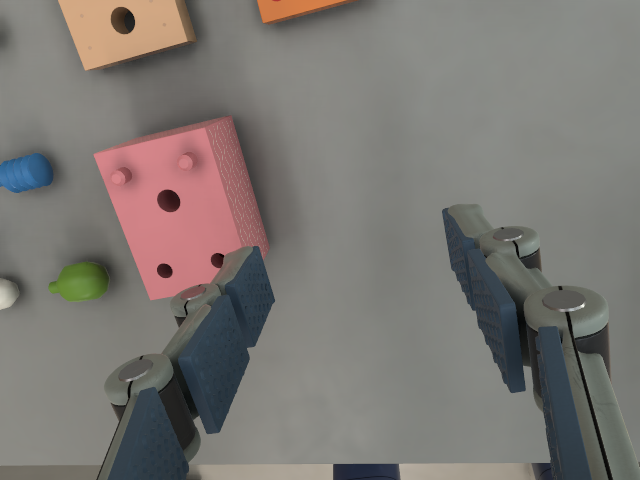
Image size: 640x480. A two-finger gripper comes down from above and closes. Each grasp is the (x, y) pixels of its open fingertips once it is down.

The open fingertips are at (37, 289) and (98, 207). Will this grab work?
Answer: No

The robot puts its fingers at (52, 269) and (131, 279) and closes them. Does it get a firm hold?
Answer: Yes

